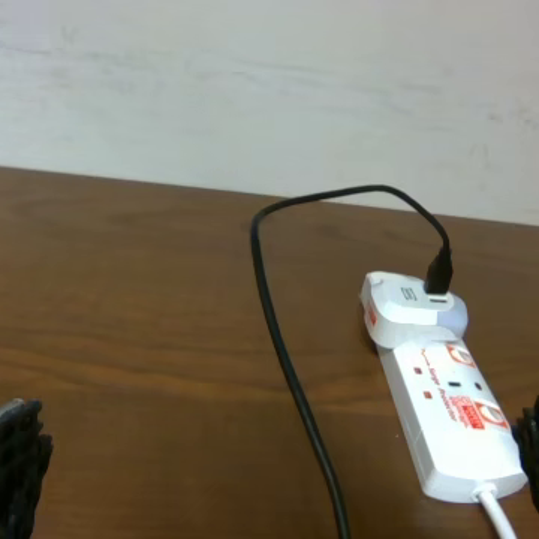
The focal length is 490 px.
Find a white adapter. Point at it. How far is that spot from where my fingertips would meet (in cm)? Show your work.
Where the fingertips would meet: at (270, 445), depth ≈ 9.5 cm
White adapter: at (463, 448), depth ≈ 28.4 cm
Forward = object depth - fingertip depth = 28.4 - 9.5 = 18.9 cm
Right of the fingertips ≈ 11.3 cm
Down from the fingertips ≈ 7.2 cm
Distance = sqrt(forward^2 + right^2 + down^2) = sqrt(18.9^2 + 11.3^2 + 7.2^2) = 23.2 cm
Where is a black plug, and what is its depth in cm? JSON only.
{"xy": [433, 283], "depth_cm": 37.5}
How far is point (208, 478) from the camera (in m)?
0.268
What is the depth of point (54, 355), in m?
0.337
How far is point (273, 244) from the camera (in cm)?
50.5
